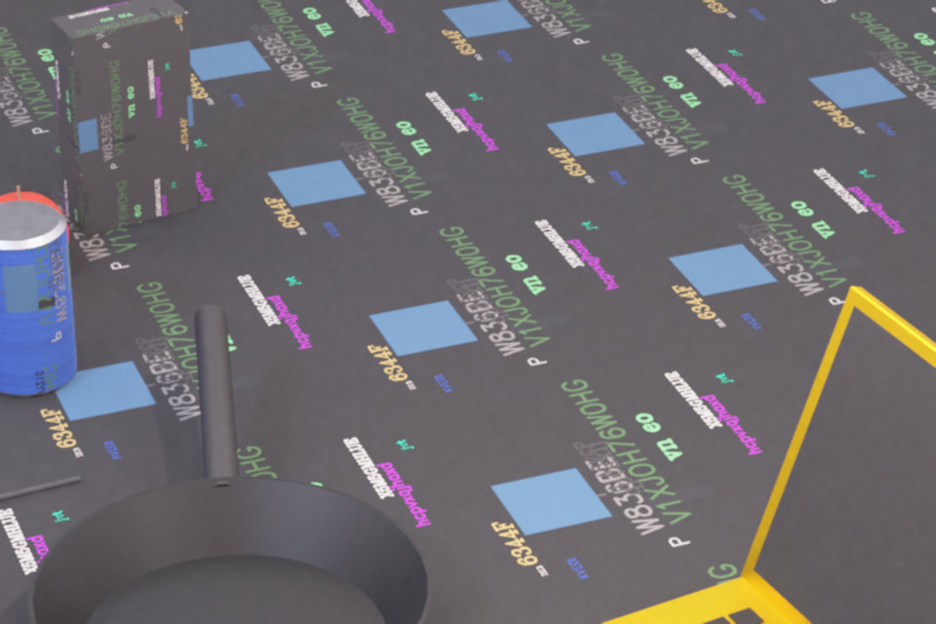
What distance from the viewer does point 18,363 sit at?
200.7 cm

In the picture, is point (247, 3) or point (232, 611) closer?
point (232, 611)

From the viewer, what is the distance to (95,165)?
7.206ft

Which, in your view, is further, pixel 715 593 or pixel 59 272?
pixel 59 272

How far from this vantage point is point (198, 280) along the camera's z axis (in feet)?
7.106

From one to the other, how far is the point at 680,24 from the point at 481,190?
351 mm

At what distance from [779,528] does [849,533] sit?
2.51 inches

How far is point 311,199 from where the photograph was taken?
2275 mm

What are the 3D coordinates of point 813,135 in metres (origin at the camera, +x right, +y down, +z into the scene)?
(0.277, -0.142, 2.372)

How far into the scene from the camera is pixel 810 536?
69.91 inches

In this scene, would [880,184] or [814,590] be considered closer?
[814,590]

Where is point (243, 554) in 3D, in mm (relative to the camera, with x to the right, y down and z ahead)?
(-141, 152, 1859)

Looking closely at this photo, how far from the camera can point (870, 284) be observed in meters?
2.165

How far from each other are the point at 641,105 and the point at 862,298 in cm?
69.0

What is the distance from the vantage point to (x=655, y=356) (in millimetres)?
2076

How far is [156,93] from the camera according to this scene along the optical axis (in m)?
2.195

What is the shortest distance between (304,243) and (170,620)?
0.484 meters

